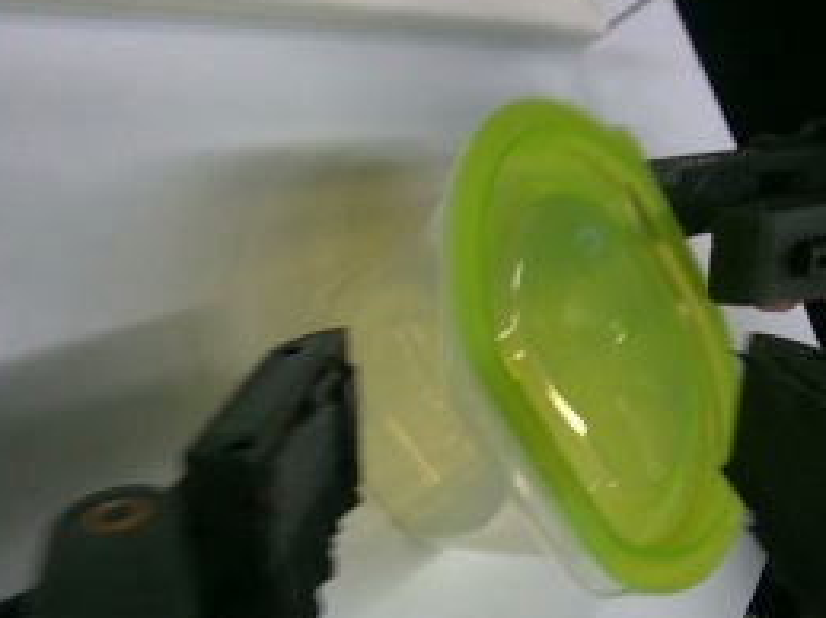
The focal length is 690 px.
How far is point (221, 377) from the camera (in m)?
0.140
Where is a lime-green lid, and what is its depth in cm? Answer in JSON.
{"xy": [588, 320], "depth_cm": 14.7}
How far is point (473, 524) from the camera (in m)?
0.173
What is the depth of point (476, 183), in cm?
12.1
